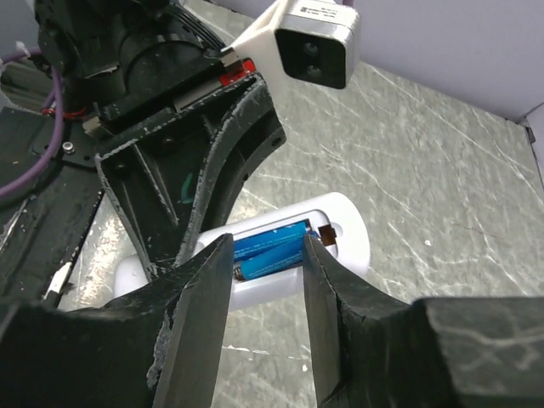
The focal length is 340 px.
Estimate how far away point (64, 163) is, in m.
0.362
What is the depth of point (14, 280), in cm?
30.9
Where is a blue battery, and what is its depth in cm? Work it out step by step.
Location: (286, 255)
Opposite edges: (266, 250), (275, 272)
Apparent size = √((275 - 266)² + (272 - 250)²) = 24 px
Actual size ≈ 1.2 cm
Distance = focal length · actual size / apparent size = 340 · 1.2 / 24 = 17.0 cm
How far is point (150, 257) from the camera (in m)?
0.161
